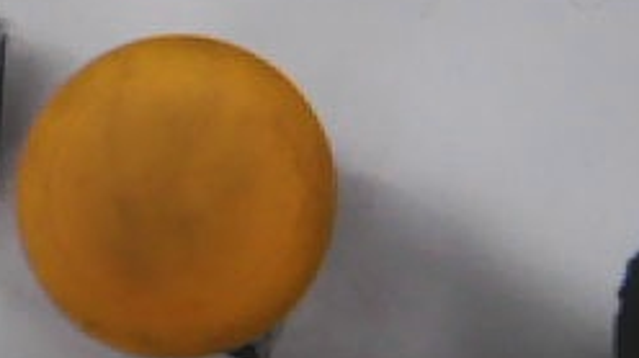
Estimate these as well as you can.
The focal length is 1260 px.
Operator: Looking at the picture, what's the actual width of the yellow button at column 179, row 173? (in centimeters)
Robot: Maybe 3.7 cm.
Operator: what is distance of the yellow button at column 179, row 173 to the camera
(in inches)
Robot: 5.8 in or so.
